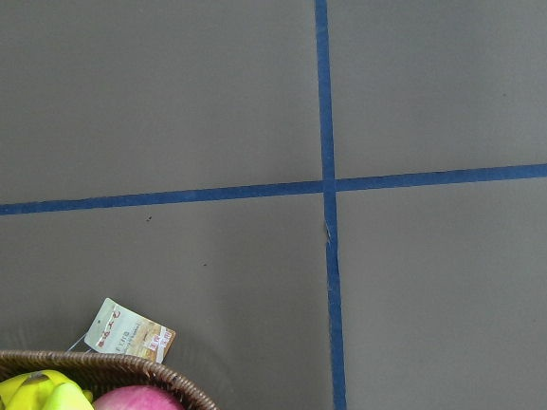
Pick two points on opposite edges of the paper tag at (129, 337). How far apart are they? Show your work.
Physical size ≈ 7.1 cm
Edges: (94, 320), (164, 355)
Size in pixels = √((164 - 94)² + (355 - 320)²) = 78 px
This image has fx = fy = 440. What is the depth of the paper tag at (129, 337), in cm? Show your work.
Depth = focal length · physical size / size in pixels = 440 · 7.1 / 78 = 40.1 cm
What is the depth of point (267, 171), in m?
0.369
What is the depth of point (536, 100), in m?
0.335
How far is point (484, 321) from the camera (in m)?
0.337
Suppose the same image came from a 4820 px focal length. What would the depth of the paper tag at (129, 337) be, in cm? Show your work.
Depth = focal length · physical size / size in pixels = 4820 · 7.1 / 78 = 438.7 cm
